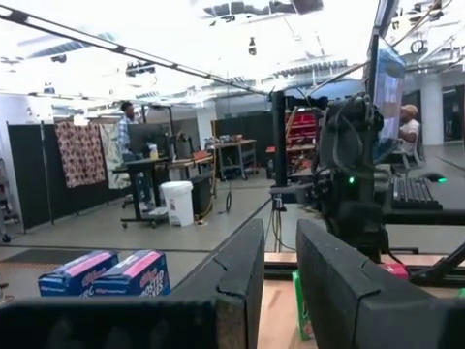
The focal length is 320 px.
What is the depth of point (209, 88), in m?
5.863
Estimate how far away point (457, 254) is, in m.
0.693
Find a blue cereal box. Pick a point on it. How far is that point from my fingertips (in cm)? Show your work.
Where the fingertips would meet: at (280, 232), depth ~ 11.0 cm
Blue cereal box: at (138, 277), depth ~ 30.5 cm
Ahead = object depth - fingertip depth = 30.5 - 11.0 = 19.5 cm
Right of the fingertips ~ -12.1 cm
Down from the fingertips ~ 7.9 cm
Total distance = sqrt(ahead**2 + right**2 + down**2) = sqrt(19.5**2 + (-12.1)**2 + 7.9**2) = 24.3 cm
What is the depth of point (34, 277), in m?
3.100
